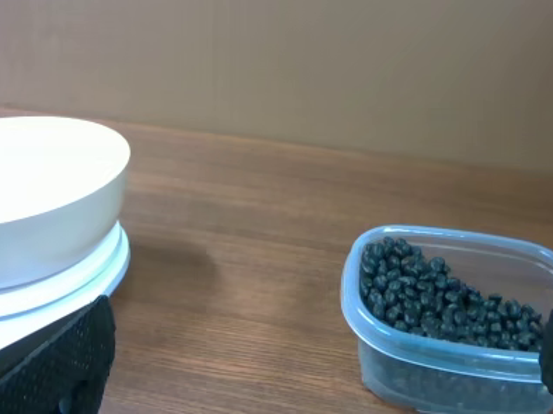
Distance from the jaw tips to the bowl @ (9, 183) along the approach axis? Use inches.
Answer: 10.1 in from the fingertips.
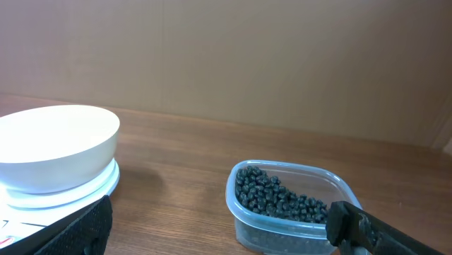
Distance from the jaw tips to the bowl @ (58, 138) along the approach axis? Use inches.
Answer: 10.1 in from the fingertips.
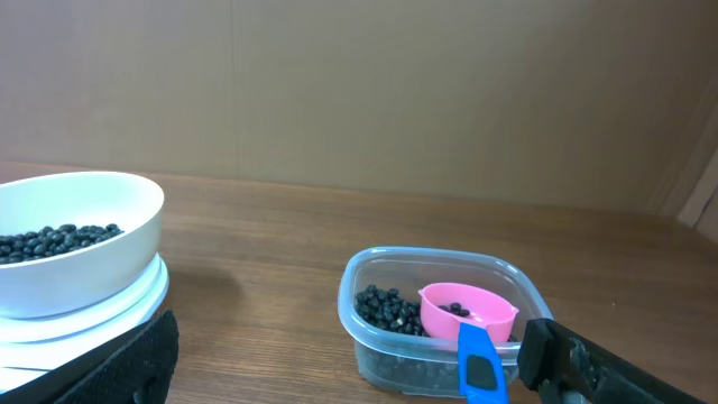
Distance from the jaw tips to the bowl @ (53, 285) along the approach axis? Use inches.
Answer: 5.2 in from the fingertips.
